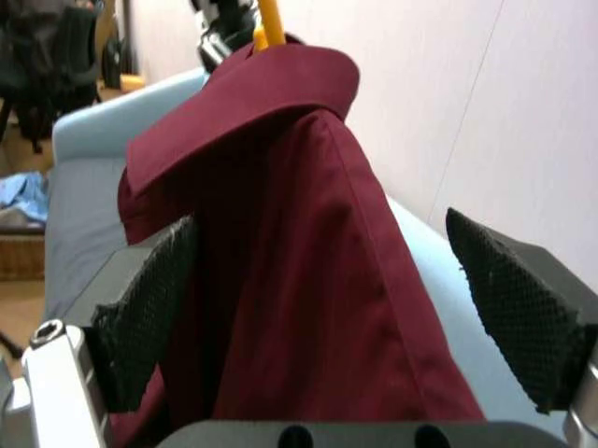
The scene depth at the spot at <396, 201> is 68.8 cm.
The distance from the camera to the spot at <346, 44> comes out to 74.9 cm.
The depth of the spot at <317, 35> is 83.7 cm.
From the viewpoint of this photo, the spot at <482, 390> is 50.7 cm away.
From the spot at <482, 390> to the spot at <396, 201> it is 32.3 cm.
